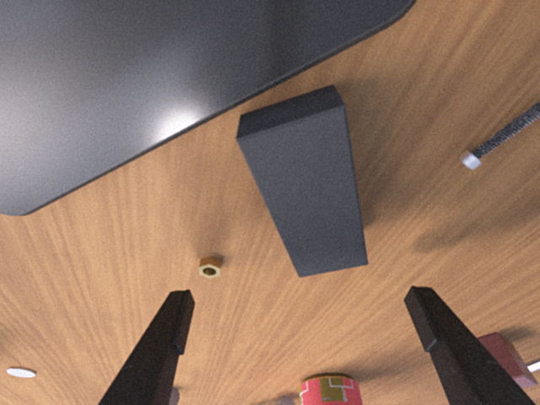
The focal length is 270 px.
Input: Give me the direct distance from the phone at (146, 76) to the nut at (210, 262). Report lengths in centimetres. No need to be exact. Just the number.
Output: 8
Input: Is the bolt at (500, 137) further back in the scene than the nut at (210, 262)?
Output: No
Input: Can you tell how far the phone at (146, 76) is from the camera, in centimetres? No need to be exact. Just the number.
Output: 6
Input: distance from camera to the coin at (21, 371), in centimetres? No need to be exact. Just the number.
Output: 22
Input: depth of the block at (307, 179)
Report lengths in centimetres. No need to be exact. Just the number.
Output: 7
Input: Which sits closer to the camera, the spot at (453, 77) or the spot at (318, 318), in this frame?
Output: spot at (453, 77)
